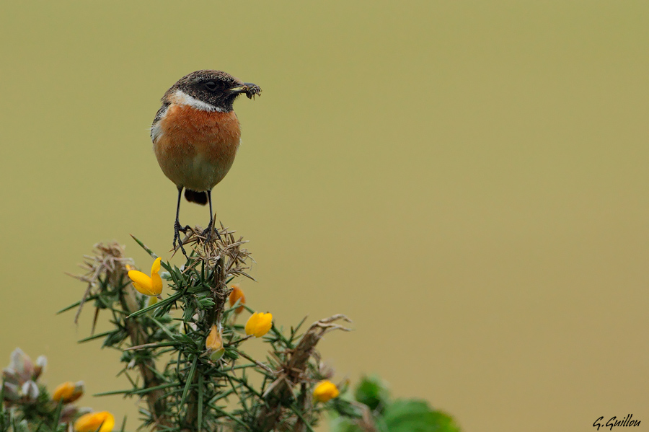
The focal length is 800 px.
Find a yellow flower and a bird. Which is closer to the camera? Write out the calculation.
Yellow flower: pixel (148, 281), depth ~ 38.9 cm
Bird: pixel (198, 137), depth ~ 51.2 cm
Depths: 38.9 < 51.2
Closer to the camera: yellow flower
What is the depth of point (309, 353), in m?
0.410
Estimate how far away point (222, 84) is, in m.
0.516
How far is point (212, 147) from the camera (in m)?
0.508
